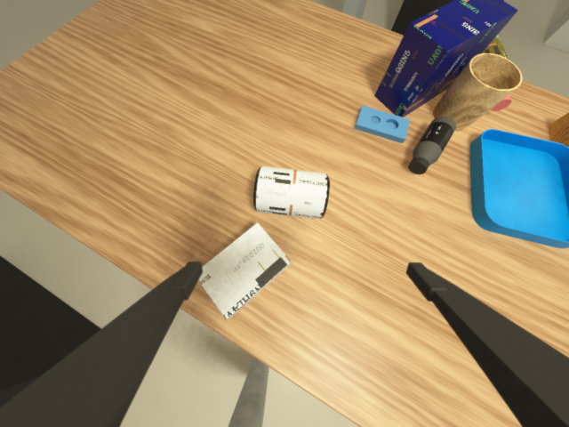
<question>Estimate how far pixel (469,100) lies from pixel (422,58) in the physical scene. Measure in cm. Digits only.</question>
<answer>11.6</answer>
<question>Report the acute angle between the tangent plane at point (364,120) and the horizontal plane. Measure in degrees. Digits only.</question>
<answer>0</answer>
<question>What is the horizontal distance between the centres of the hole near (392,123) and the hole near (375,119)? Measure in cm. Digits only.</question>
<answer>3.3</answer>
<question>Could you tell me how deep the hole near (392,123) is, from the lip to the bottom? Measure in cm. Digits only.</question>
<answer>0.9</answer>
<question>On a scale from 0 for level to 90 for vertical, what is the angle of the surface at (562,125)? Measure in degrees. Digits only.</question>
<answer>90</answer>
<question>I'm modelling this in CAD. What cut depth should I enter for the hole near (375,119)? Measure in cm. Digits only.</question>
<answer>0.4</answer>
